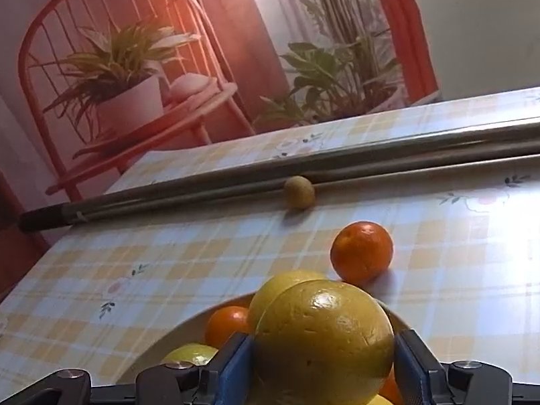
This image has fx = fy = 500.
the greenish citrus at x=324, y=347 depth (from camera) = 13.0 centimeters.
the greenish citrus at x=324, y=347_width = 3.9 centimeters.
